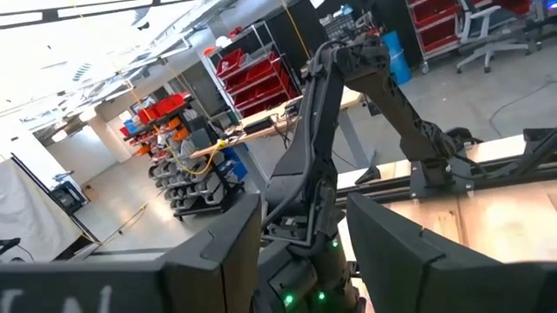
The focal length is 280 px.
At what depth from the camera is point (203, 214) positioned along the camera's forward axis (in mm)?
3397

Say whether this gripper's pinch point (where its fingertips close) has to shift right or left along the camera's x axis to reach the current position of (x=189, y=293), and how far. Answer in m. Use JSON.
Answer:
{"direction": "left", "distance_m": 0.024}

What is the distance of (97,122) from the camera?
4854mm

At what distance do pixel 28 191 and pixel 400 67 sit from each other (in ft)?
16.91

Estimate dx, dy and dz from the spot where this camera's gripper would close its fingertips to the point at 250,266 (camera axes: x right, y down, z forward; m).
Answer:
(-0.019, 0.013, -0.027)

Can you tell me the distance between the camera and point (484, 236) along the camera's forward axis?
49.0cm

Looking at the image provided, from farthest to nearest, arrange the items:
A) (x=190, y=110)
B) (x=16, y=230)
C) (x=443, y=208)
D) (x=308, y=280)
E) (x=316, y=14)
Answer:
(x=316, y=14) → (x=16, y=230) → (x=190, y=110) → (x=443, y=208) → (x=308, y=280)

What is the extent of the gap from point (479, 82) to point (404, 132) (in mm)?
3194

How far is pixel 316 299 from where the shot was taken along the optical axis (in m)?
0.33

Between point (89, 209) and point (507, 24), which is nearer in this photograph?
point (507, 24)

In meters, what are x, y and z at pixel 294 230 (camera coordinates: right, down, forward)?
(0.015, 0.077, 0.301)

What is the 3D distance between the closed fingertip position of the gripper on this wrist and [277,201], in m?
0.21

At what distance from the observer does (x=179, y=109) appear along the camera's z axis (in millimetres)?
2969

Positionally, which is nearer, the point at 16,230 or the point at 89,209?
the point at 16,230

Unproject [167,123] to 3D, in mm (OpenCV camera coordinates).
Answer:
(-1157, -367, 2871)

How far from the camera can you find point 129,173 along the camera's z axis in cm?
525.3

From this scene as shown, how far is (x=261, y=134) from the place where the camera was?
234.8cm

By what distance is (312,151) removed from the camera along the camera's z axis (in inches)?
12.47

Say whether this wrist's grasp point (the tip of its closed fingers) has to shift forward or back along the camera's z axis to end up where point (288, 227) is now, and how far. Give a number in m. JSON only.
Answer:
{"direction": "forward", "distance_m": 0.199}

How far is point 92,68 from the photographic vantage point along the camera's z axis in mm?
4574

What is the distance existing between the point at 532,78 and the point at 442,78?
3.619ft

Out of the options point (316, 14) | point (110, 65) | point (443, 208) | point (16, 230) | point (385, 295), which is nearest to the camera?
point (385, 295)

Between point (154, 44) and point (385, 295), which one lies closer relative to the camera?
point (385, 295)

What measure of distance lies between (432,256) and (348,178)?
839 millimetres

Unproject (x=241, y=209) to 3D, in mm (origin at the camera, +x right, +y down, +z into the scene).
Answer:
(-12, 16, 88)

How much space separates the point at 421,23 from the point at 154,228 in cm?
449.9

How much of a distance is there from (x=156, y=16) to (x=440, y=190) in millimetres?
5209
